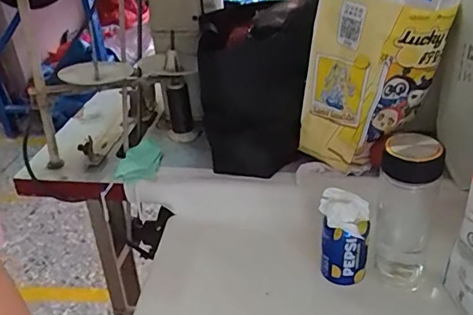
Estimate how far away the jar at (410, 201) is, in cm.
67.3
